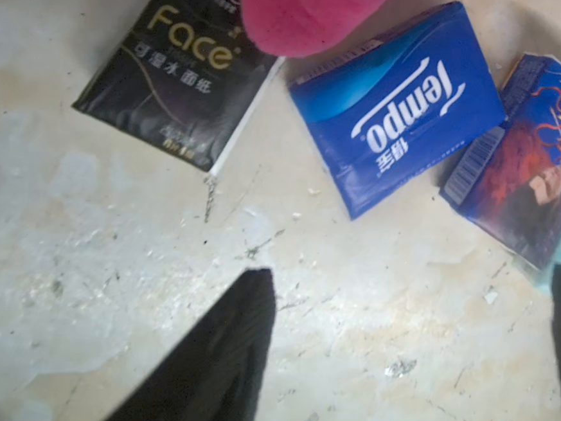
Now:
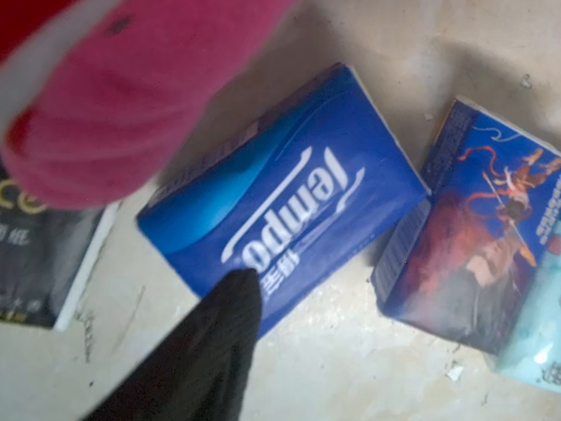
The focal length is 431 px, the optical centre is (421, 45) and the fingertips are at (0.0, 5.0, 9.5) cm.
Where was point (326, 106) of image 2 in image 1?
[441, 28]
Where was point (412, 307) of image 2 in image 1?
[483, 211]
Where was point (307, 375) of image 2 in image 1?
[374, 274]
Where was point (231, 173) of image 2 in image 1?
[367, 66]
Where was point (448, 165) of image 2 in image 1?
[522, 99]
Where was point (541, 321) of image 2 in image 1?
out of view
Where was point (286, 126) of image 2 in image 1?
[411, 38]
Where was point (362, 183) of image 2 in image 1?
[461, 95]
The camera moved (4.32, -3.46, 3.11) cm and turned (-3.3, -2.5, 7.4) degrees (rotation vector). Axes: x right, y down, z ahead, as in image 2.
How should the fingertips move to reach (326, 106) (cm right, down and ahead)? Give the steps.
Match in image 1: (441, 28)
Lens distortion: small
Corrected for the turn = (441, 28) rotated by (3.3, 2.5, -7.4) degrees = (456, -1)
Parallax in x = 456 − 326 = 130 px
Pixels from centre = 456 − 421 = 35 px
Depth = (focal length × move right − pixels from centre × move ahead) / parallax = (431 × 4.32 − 35 × 3.11) / 130 = (1861.92 − 108.85) / 130 = 1753.07 / 130 = 13.5 cm
Right of the camera = (x − centre x) × depth / focal length = (326 − 421) × 13.5 / 431 = -3.0 cm
Down from the camera = (y − centre y) × depth / focal length = (106 − 45) × 13.5 / 431 = 1.9 cm
Offset = (right, down, depth) − fingertips = (-3.0, 1.9, 13.5) − (0.0, 5.0, 9.5) = (-3.0, -3.1, 4.0) cm
Would closing now pinch that exact spot? no
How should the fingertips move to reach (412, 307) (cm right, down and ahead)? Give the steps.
Match in image 1: (483, 211)
Lens distortion: small
Corrected for the turn = (483, 211) rotated by (3.3, 2.5, -7.4) degrees = (520, 174)
Parallax in y = 174 − 307 = -133 px
Pixels from centre = 174 − 45 = 129 px
Depth = (focal length × move down − pixels from centre × move ahead) / parallax = (431 × (-3.46) − 129 × 3.11) / (-133) = (-1491.26 − 401.19) / (-133) = -1892.45 / (-133) = 14.2 cm
Right of the camera ≈ -0.3 cm
Down from the camera ≈ 8.1 cm
Offset = (right, down, depth) − fingertips = (-0.3, 8.1, 14.2) − (0.0, 5.0, 9.5) = (-0.3, 3.1, 4.7) cm
Would closing now pinch that exact spot? no
